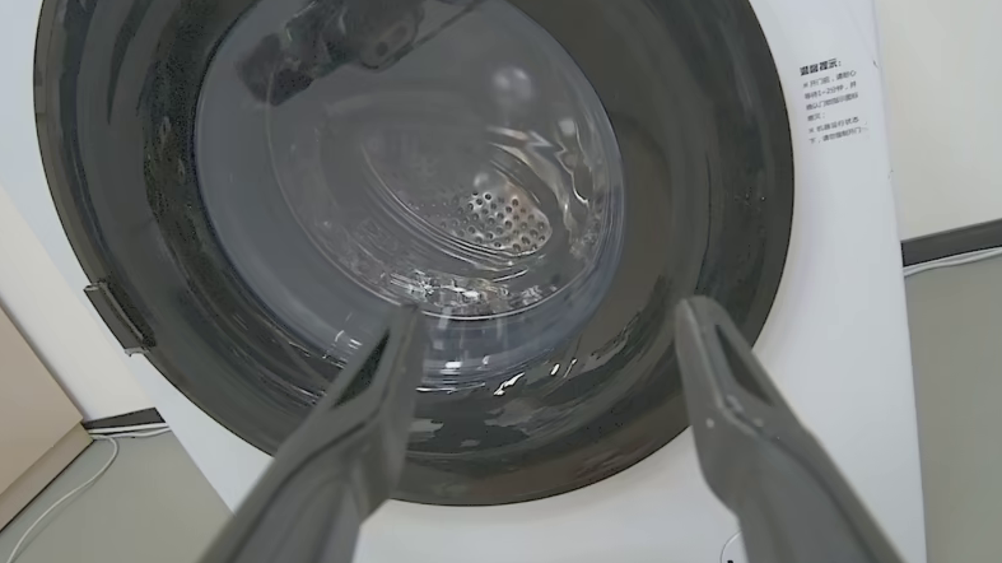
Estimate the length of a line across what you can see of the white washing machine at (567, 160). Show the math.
Real span ≈ 61.8 cm
Opposite edges: (19, 206), (883, 134)
Span in pixels = sqrt((883 - 19)^2 + (206 - 134)^2) = 867 px
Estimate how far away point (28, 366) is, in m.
1.365
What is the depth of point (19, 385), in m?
1.339
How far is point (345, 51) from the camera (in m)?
0.413
